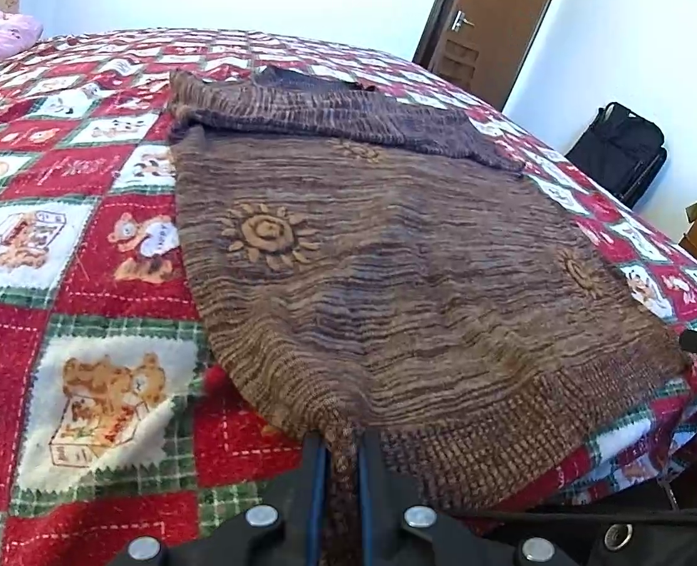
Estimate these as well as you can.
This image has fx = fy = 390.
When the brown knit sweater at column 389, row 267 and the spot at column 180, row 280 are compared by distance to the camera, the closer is the spot at column 180, row 280.
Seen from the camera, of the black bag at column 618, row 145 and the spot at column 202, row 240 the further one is the black bag at column 618, row 145.
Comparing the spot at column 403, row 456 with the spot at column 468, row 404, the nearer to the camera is the spot at column 403, row 456.
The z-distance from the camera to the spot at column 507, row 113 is 2726mm.
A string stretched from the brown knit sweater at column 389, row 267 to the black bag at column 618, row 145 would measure 2281mm.
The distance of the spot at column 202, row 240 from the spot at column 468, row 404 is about 158mm.
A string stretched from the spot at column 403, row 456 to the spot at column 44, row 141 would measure 377mm.
